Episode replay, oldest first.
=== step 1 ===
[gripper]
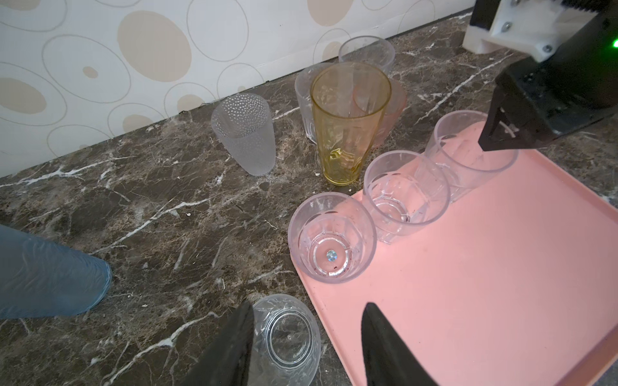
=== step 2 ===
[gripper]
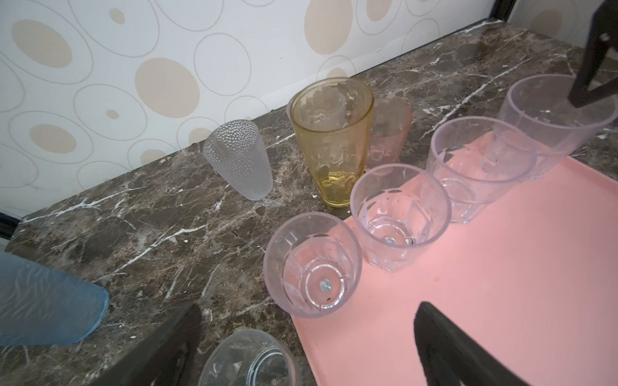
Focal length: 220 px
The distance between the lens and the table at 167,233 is 34.8cm.
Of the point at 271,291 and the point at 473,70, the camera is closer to the point at 271,291.
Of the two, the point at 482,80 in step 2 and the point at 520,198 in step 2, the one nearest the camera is the point at 520,198 in step 2.
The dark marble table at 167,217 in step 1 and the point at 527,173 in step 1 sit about 53.6cm from each other.
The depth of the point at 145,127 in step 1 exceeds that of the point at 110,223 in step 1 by 8.9cm.
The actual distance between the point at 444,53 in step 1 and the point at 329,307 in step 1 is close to 51.6cm.
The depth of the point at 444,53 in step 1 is 45.2cm.
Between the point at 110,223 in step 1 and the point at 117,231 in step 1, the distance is 2.0cm.
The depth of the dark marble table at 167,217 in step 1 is 33.4cm.
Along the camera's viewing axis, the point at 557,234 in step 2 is 23.3cm out.
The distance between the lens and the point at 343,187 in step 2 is 26.5cm.
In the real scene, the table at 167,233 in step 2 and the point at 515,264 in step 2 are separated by 45.9cm, point to point.
